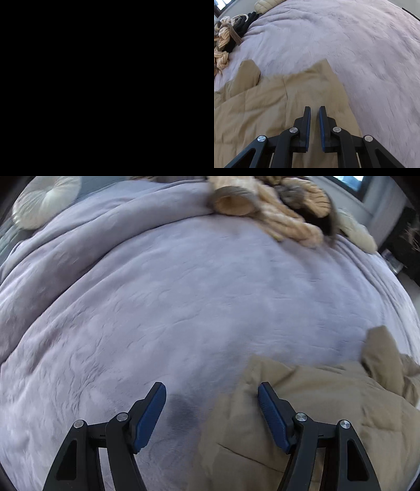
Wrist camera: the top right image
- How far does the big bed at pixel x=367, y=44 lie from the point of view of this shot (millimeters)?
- Looks like 212 mm.
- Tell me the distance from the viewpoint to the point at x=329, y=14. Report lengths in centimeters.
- Depth: 31.7 cm.
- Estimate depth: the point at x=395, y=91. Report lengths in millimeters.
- Roughly 153 mm from the viewpoint.
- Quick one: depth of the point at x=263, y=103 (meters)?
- Close to 0.149 m.
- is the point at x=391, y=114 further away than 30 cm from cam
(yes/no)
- No
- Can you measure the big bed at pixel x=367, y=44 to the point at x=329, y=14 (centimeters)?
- About 20.2 cm apart.
